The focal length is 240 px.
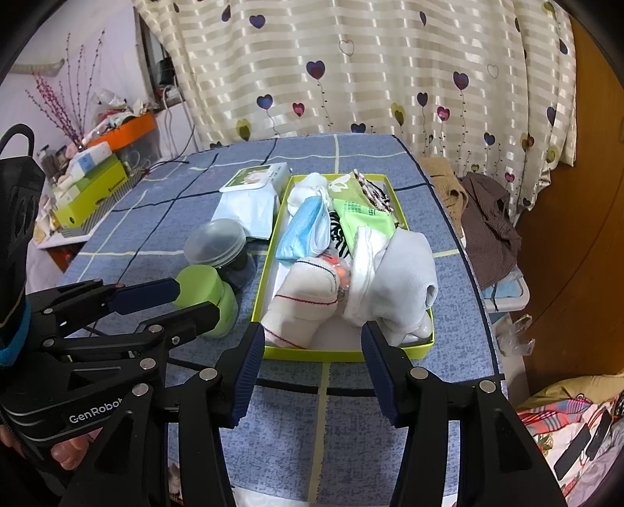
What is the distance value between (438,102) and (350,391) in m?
0.80

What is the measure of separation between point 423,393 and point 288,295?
139mm

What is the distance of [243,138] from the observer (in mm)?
653

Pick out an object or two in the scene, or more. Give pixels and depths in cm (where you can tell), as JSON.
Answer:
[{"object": "grey-white sock", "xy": [405, 266], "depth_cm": 17.7}, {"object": "clear lidded tub", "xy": [216, 243]}, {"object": "lime green jar", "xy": [209, 295], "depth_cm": 19.0}, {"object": "lime green tray", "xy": [343, 355], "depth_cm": 17.9}]

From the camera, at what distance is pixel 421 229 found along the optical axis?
0.30 meters

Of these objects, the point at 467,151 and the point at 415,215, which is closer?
the point at 415,215

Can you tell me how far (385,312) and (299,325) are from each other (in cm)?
6.8

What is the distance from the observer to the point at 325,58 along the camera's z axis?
19.49 inches

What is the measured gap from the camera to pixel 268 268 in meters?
0.25

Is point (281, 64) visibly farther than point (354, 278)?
Yes

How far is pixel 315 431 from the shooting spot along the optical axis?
0.16 meters

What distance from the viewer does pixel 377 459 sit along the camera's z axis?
13.3cm

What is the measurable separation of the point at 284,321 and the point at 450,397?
139 mm

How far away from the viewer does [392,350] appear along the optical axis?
0.09 m

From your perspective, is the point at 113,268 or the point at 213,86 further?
the point at 213,86

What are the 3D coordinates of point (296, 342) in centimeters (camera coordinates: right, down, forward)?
(-1.2, 6.1, 18.2)

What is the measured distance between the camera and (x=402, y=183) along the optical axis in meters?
0.38

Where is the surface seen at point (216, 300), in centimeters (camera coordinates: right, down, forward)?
(-8.4, 3.1, 20.0)
